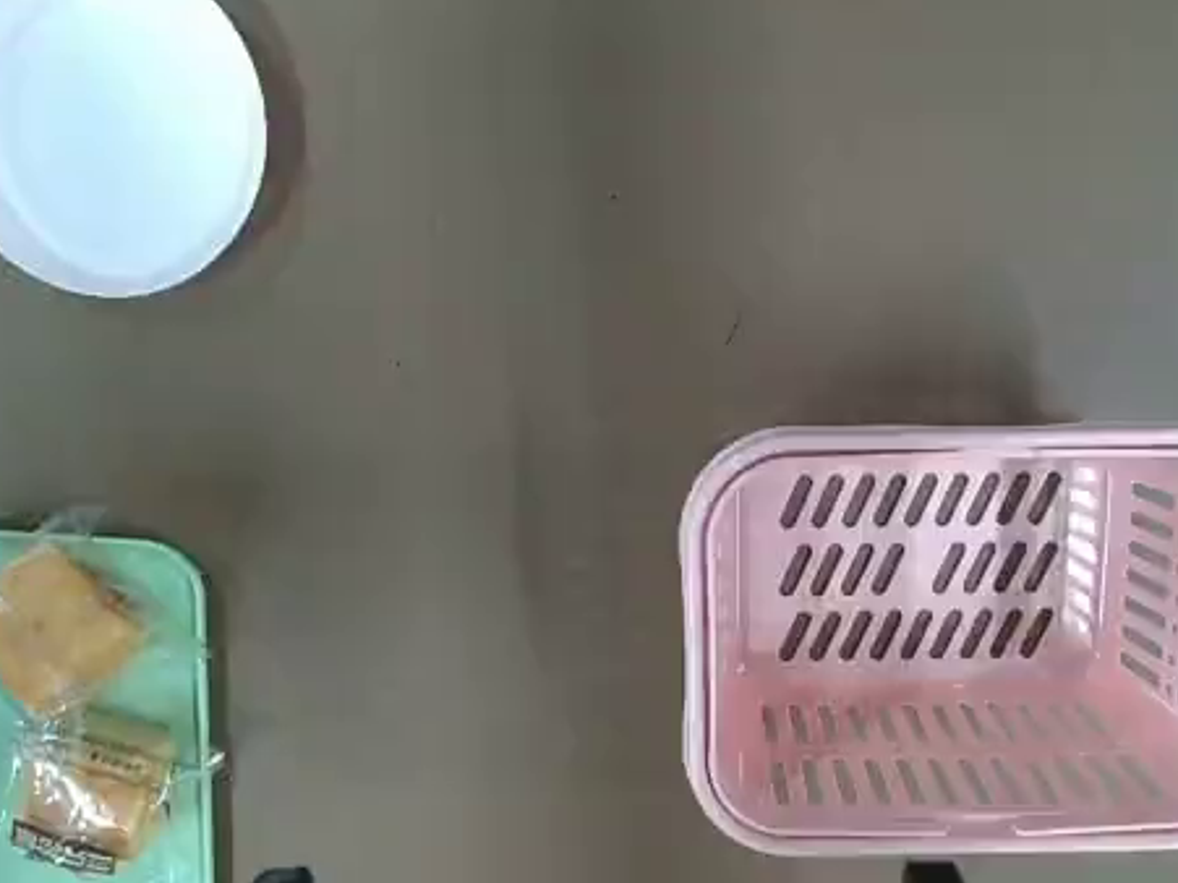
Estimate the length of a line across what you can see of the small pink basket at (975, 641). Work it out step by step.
Actual size ≈ 19.1 cm
Edge pixels: (994, 433), (997, 851)
Size in the image = √((997 − 994)² + (851 − 433)²) = 418 px
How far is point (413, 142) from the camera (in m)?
0.558
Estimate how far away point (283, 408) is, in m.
0.590
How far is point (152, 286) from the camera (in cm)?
56.3
